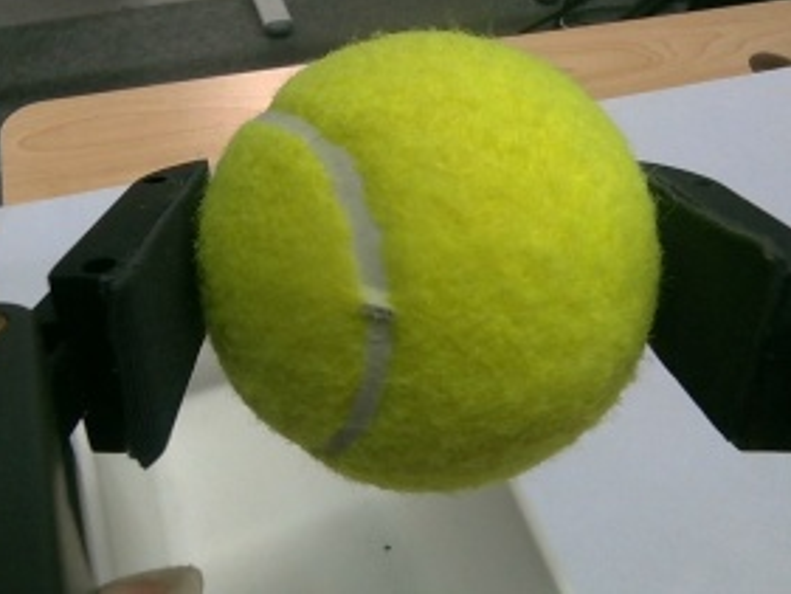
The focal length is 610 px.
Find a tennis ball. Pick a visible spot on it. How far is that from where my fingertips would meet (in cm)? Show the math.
Where the fingertips would meet: pixel (406, 229), depth ≈ 10.8 cm
Tennis ball: pixel (426, 235), depth ≈ 6.3 cm
Forward = object depth - fingertip depth = 6.3 - 10.8 = -4.5 cm
Right of the fingertips ≈ 0.0 cm
Down from the fingertips ≈ 0.2 cm
Straight-line distance = sqrt(forward^2 + right^2 + down^2) = sqrt((-4.5)^2 + 0.0^2 + 0.2^2) = 4.5 cm
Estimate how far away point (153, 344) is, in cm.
7.8
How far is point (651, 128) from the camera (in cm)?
38.7
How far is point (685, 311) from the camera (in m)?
0.09
